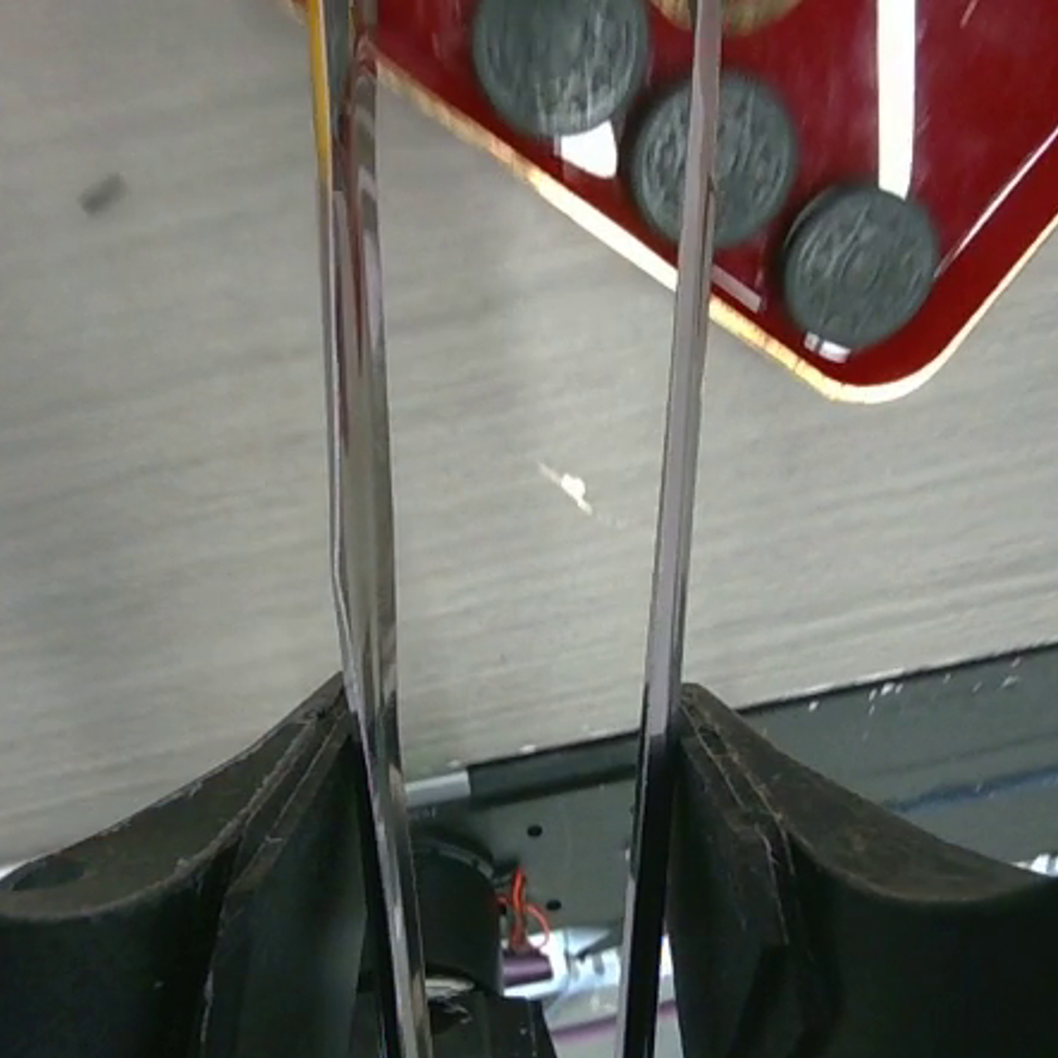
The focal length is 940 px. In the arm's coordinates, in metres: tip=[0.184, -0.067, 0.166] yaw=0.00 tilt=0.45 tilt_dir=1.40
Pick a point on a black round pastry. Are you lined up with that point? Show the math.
Black round pastry: at (557, 65)
Where the gripper would land: (485, 422)
Error right in the picture ≈ 0.020 m
Error up in the picture ≈ 0.097 m
Picture right, in the arm's axes = (cos(yaw), sin(yaw)) = (cos(0.00), sin(0.00)) = (1.000, 0.000)
Picture up, in the arm's axes = (-sin(yaw), cos(yaw)) = (0.000, 1.000)
Move = error right × picture right + error up × picture up = 0.020 × (1.000, 0.000) + 0.097 × (0.000, 1.000) = (0.020, 0.097) m
Target = tip + move = (0.184, -0.067) + (0.020, 0.097) = (0.204, 0.030) m
Length of the move = √(0.020² + 0.097²) = 0.099 m
Lined up (within 0.02 m)? 0.099 ≥ 0.02, so no
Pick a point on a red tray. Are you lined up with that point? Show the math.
Red tray: at (1030, 89)
Where the gripper would land: (485, 422)
Error right in the picture ≈ 0.153 m
Error up in the picture ≈ 0.094 m
Picture right, in the arm's axes = (cos(yaw), sin(yaw)) = (cos(0.00), sin(0.00)) = (1.000, 0.000)
Picture up, in the arm's axes = (-sin(yaw), cos(yaw)) = (0.000, 1.000)
Move = error right × picture right + error up × picture up = 0.153 × (1.000, 0.000) + 0.094 × (0.000, 1.000) = (0.153, 0.094) m
Target = tip + move = (0.184, -0.067) + (0.153, 0.094) = (0.337, 0.027) m
Length of the move = √(0.153² + 0.094²) = 0.180 m
Lined up (within 0.02 m)? 0.180 ≥ 0.02, so no
